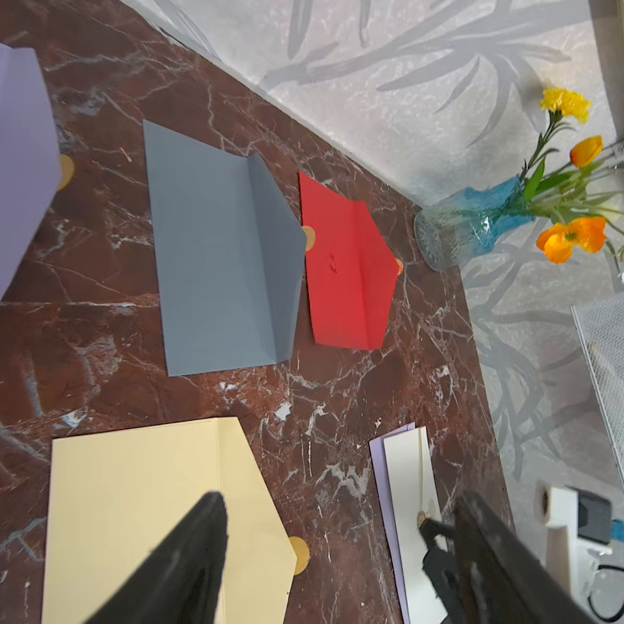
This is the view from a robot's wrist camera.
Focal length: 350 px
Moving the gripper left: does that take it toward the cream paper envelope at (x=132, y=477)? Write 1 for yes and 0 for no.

1

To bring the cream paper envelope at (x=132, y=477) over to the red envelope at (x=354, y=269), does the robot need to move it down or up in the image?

Up

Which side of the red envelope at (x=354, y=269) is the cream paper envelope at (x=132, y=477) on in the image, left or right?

Left

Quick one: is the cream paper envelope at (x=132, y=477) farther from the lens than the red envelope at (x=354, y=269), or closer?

Closer

